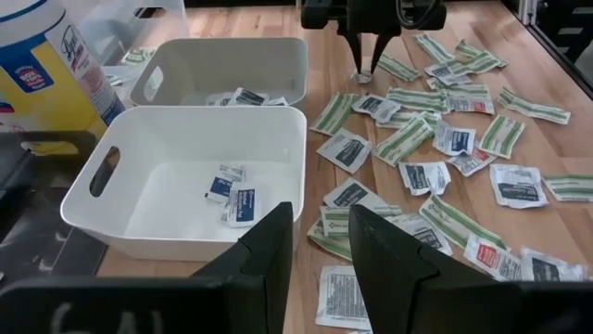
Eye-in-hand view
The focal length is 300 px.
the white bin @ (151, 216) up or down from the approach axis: down
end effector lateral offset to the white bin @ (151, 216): left 16.6 centimeters
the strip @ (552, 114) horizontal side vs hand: right
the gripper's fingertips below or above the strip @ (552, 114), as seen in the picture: below
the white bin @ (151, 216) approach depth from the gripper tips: 18.3 centimeters
